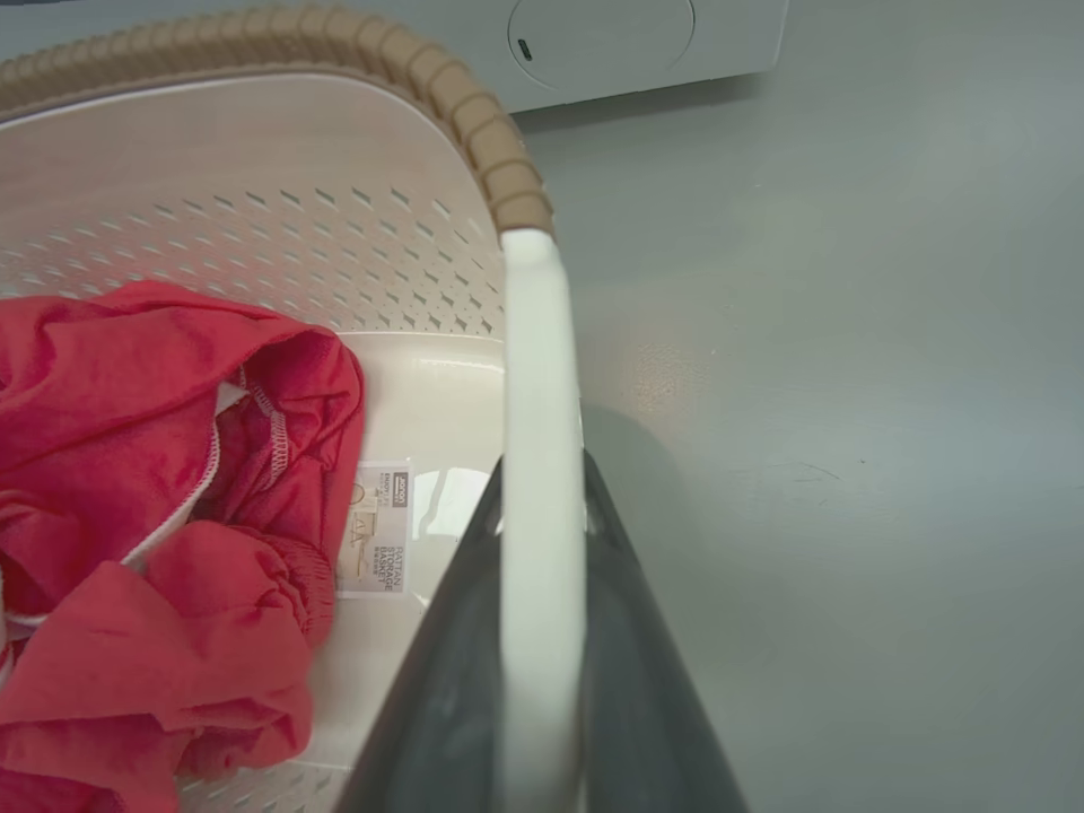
Query: How long is the label at (x=379, y=529), measured along its longest visible side?
Result: 5.1 cm
Query: The label at (x=379, y=529) — depth?
Result: 21.8 cm
Query: How far should the jaws open to grab the label at (x=379, y=529)?
Result: 2.5 cm
